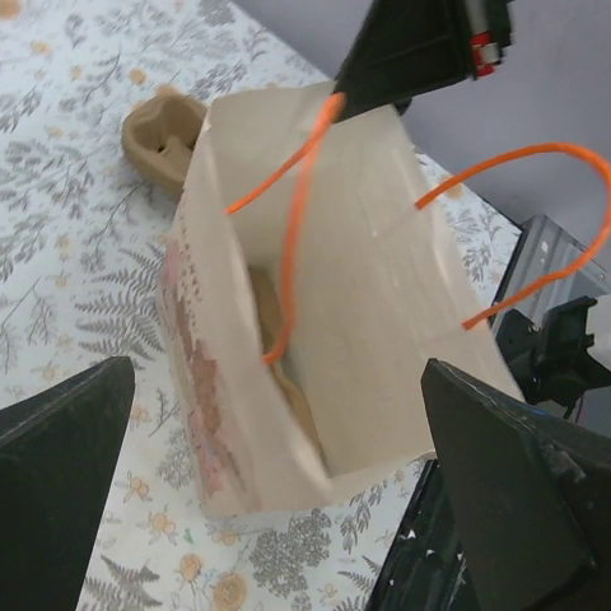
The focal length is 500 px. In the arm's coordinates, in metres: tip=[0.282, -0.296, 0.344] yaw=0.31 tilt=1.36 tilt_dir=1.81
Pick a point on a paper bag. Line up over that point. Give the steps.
Paper bag: at (385, 298)
Where the gripper would land: (148, 493)
Gap right in the image ≈ 0.113 m
Gap up in the image ≈ 0.103 m
Image right, in the arm's axes = (cos(yaw), sin(yaw)) = (cos(0.31), sin(0.31)) = (0.952, 0.305)
Image up, in the arm's axes = (-sin(yaw), cos(yaw)) = (-0.305, 0.952)
Move = gap right · image right + gap up · image up = 0.113 · (0.952, 0.305) + 0.103 · (-0.305, 0.952) = (0.076, 0.133) m
Target = tip + move = (0.282, -0.296) + (0.076, 0.133) = (0.358, -0.163) m
Distance to move = √(0.076² + 0.133²) = 0.153 m
Lined up to begin with (within 0.02 m)? 0.153 ≥ 0.02, so no
